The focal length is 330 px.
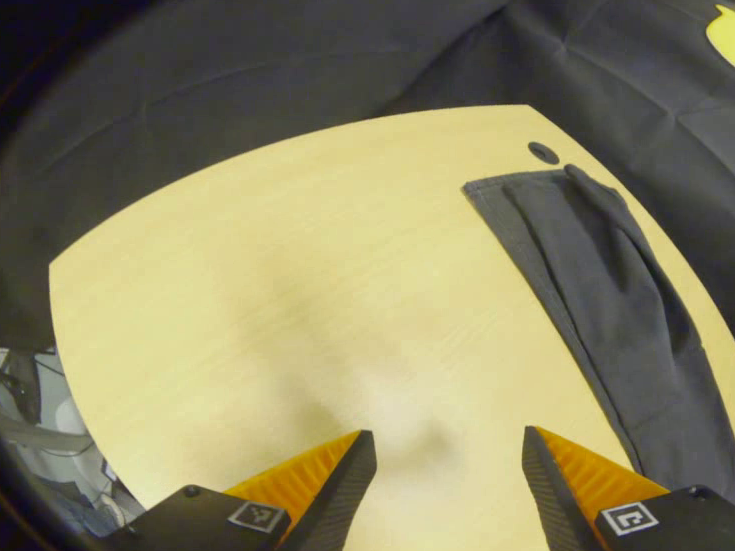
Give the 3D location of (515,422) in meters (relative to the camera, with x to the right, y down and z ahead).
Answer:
(0.100, 0.119, 0.186)

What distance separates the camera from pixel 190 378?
194mm

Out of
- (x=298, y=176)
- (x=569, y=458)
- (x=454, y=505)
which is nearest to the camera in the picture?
(x=569, y=458)

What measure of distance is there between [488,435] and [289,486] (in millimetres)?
153

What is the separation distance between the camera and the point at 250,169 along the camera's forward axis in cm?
30.8

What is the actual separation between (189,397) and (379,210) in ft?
0.743

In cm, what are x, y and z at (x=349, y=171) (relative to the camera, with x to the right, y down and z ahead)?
(-2.2, -11.6, 30.3)

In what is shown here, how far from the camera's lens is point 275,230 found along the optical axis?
0.855 ft

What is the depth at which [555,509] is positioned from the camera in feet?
0.190

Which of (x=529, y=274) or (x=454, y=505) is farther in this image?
(x=529, y=274)

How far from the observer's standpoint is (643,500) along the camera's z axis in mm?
38

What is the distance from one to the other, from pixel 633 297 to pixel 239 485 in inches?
14.12

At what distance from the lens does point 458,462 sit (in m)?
0.169

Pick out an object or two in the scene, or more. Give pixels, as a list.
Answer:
- jeans [609,290]

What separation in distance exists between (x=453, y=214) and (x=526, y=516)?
0.969ft

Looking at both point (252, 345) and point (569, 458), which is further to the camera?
point (252, 345)

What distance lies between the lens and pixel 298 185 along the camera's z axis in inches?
11.52

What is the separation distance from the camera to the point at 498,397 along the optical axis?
195 mm
